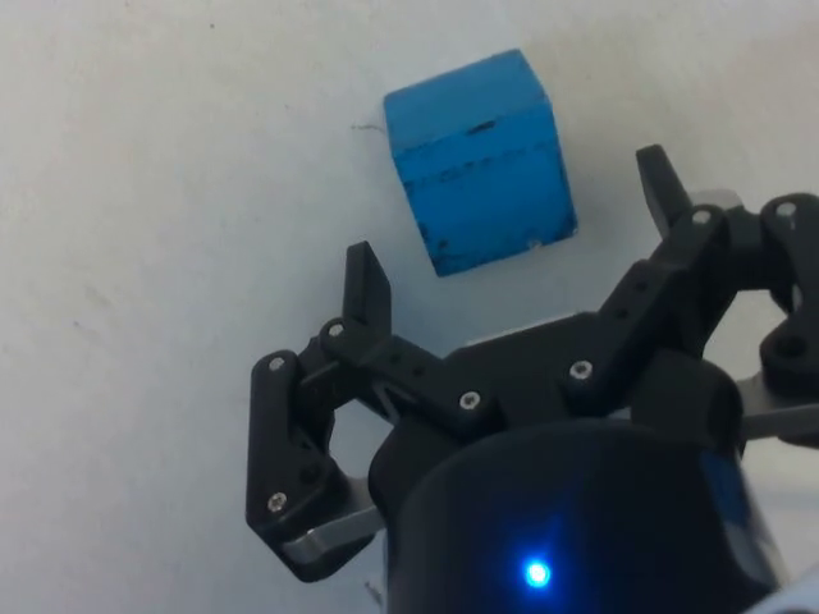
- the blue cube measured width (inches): 2
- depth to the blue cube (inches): 9
